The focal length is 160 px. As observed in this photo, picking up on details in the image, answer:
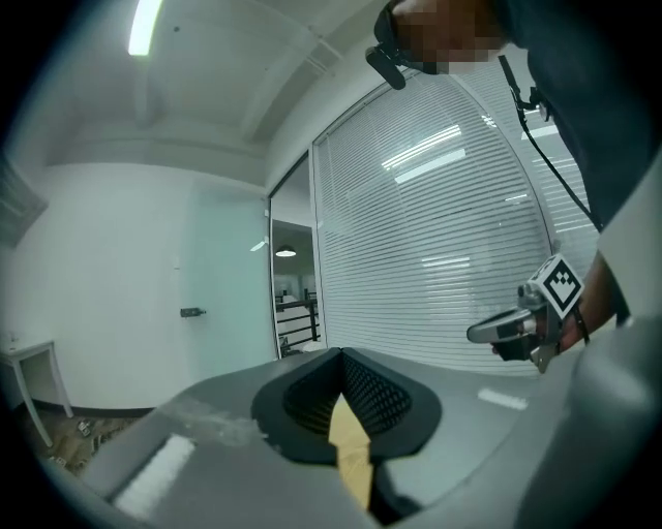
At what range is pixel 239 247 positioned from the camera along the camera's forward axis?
148.1 centimetres

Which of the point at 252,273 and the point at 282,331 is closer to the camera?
the point at 252,273

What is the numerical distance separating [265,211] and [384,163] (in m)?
1.480

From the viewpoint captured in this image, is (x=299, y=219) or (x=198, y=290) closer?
(x=198, y=290)

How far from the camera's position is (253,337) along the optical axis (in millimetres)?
1452

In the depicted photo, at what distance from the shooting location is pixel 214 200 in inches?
52.53

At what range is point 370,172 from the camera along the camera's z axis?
0.768m

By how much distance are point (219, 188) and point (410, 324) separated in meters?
2.053

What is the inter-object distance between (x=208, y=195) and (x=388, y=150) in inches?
66.93

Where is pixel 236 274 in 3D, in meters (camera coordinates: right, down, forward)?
(-0.974, 0.089, 1.429)

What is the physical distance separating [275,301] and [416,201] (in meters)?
1.730

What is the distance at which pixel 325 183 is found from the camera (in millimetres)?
1023

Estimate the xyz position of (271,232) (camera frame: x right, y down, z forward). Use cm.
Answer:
(-72.5, -38.6, 175.4)

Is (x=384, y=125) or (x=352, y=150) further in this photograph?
(x=352, y=150)

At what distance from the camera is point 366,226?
78.8 cm

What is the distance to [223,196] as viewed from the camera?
1404mm

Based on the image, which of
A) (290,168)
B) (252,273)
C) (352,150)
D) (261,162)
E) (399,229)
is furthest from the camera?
(261,162)

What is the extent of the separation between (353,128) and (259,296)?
1.715 meters

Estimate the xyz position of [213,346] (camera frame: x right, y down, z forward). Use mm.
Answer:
(-1125, 769, 1164)

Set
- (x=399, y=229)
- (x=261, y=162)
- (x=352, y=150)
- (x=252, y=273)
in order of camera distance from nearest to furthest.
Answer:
1. (x=399, y=229)
2. (x=352, y=150)
3. (x=252, y=273)
4. (x=261, y=162)

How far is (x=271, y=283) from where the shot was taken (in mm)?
1674

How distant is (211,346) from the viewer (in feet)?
3.780

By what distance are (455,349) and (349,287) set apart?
0.582m
